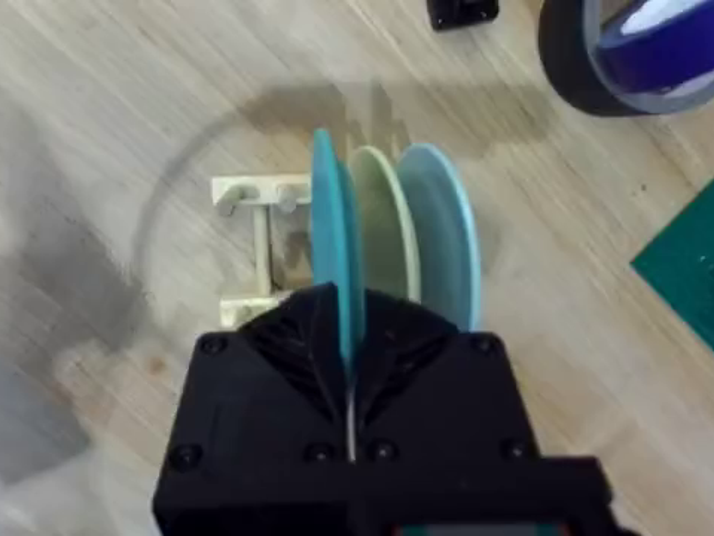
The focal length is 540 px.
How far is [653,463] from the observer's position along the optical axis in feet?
1.235

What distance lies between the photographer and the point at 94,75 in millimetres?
278

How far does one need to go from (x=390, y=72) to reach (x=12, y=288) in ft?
0.790

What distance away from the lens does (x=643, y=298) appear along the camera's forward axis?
1.137ft

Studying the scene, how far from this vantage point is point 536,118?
31.2 centimetres

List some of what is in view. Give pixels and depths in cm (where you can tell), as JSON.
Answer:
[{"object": "cream plate", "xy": [383, 224]}, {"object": "pale blue plate", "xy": [445, 240], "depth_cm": 22.0}, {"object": "teal-turquoise plate", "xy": [333, 224]}]

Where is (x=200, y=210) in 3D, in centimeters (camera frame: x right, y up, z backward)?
(-8.8, 3.2, -30.1)

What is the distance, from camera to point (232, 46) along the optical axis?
0.929 feet

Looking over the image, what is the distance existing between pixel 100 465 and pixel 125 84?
225 mm

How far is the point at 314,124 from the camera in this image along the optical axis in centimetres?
29.7

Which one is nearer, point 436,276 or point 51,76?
point 436,276

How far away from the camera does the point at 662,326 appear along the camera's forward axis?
0.353 meters

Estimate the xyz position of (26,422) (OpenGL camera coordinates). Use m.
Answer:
(-0.195, -0.091, -0.317)

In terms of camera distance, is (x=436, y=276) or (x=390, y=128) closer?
(x=436, y=276)

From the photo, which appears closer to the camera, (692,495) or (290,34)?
(290,34)

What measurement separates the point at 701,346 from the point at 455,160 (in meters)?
0.208

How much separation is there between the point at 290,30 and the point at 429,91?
0.081 m

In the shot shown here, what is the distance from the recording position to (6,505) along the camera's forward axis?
1.074ft
